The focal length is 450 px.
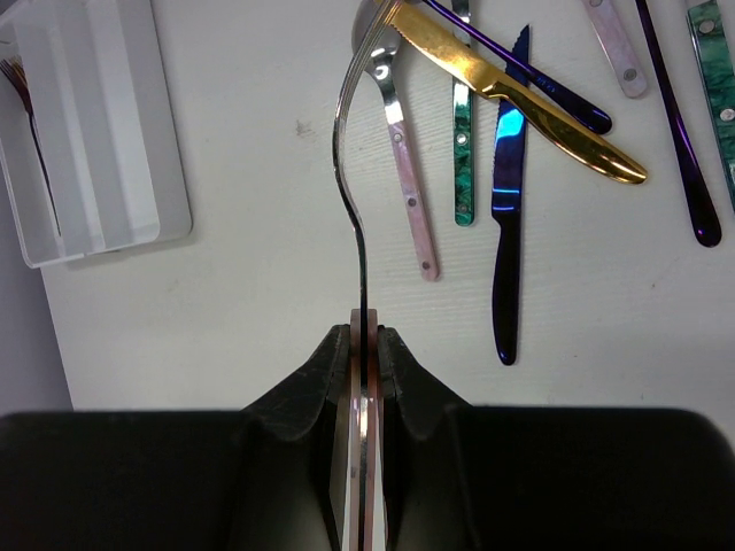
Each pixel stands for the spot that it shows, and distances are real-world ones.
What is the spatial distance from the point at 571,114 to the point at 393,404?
245 millimetres

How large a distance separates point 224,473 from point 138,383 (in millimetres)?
578

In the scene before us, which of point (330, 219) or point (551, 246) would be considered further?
point (330, 219)

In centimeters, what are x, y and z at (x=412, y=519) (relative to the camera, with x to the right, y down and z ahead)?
(0.7, 3.5, 6.3)

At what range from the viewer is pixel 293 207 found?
38.2 centimetres

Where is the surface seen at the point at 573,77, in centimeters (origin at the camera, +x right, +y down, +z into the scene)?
(12.4, -11.6, 26.4)

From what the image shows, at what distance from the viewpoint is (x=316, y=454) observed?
6.6cm

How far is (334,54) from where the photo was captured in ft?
1.11

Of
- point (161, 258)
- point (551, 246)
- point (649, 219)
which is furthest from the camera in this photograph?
point (161, 258)

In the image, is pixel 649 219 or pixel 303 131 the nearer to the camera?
pixel 649 219

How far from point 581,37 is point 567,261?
5.16 inches

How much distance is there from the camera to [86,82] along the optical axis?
0.47 m

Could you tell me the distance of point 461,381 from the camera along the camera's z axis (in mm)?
331

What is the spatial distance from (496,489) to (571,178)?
28.0cm

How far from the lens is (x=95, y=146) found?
47.4 centimetres

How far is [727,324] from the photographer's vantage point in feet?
0.81

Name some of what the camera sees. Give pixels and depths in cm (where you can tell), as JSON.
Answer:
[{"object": "pink-handled utensil", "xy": [363, 287]}, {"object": "spoon", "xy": [408, 184], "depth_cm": 31.7}, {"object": "gold knife", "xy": [517, 101], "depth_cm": 27.4}, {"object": "marbled teal handle", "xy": [462, 149], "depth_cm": 29.6}, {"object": "dark blue knife", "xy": [505, 241], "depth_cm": 29.6}, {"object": "skinny purple stem", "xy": [678, 126], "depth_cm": 23.9}]

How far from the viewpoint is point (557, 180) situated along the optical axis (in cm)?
27.8
